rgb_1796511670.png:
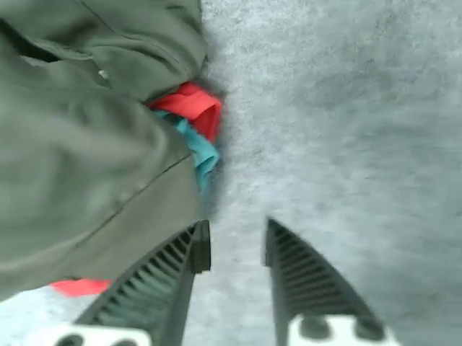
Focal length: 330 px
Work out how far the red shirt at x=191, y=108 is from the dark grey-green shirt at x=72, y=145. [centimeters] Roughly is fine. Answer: 8
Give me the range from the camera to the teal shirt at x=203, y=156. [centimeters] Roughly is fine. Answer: 23
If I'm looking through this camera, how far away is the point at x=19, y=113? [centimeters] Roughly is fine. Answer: 15
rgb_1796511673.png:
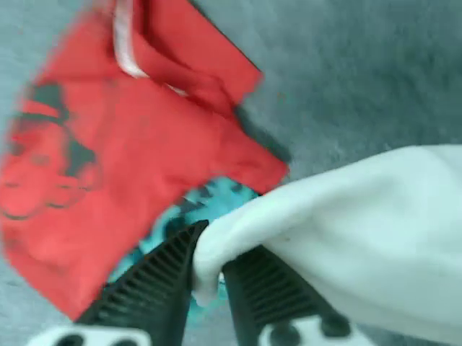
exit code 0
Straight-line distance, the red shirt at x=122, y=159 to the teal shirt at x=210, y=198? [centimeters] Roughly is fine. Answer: 6
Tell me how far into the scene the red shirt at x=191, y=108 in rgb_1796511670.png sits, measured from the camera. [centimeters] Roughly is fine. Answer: 22
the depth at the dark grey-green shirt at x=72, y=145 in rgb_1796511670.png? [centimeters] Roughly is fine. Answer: 16
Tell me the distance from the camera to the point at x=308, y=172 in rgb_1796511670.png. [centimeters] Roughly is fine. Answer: 25
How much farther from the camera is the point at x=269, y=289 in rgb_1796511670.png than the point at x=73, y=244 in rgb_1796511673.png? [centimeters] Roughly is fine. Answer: 5
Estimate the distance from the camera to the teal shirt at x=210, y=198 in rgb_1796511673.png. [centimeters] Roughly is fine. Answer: 21
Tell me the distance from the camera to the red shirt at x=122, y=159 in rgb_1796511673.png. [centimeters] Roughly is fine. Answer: 22
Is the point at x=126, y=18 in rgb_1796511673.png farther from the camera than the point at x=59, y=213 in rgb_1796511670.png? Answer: Yes.
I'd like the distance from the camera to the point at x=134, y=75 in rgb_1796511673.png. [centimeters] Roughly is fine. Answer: 23
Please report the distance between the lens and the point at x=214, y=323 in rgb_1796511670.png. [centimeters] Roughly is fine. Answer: 27
